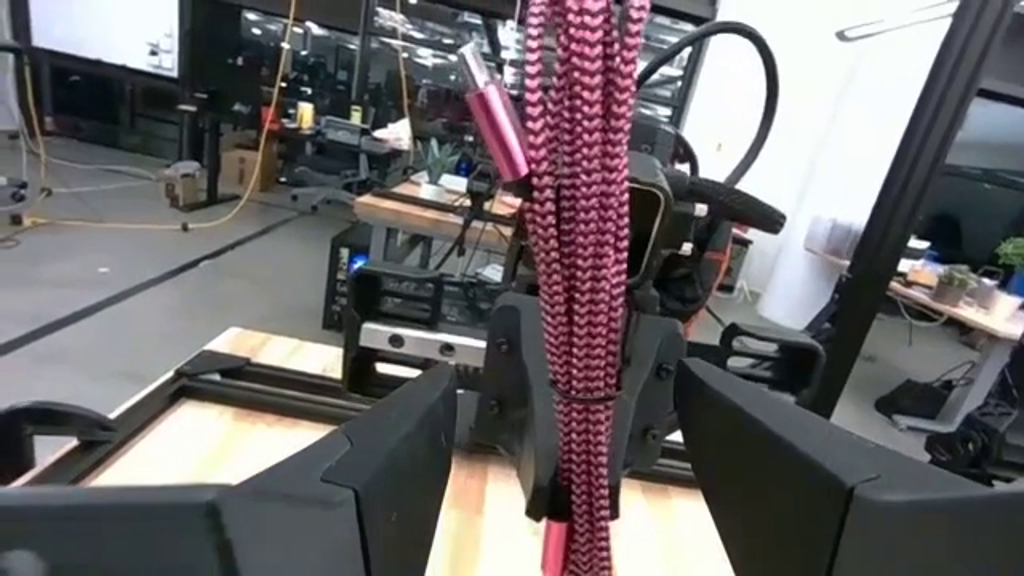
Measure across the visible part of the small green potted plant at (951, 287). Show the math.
Physical size ≈ 24.1 cm
Edge pixels: (943, 302), (965, 265)
Size in pixels = √((965 − 943)² + (302 − 265)²) = 43 px
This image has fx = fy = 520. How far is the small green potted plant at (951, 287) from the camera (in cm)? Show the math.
Distance = focal length × physical size / size in pixels = 520 × 24.1 / 43 = 291.4 cm
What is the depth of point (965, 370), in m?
3.11
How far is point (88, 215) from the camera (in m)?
3.43
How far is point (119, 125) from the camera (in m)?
4.60
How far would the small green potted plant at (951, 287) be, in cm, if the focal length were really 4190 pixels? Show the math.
Distance = focal length × physical size / size in pixels = 4190 × 24.1 / 43 = 2348.3 cm
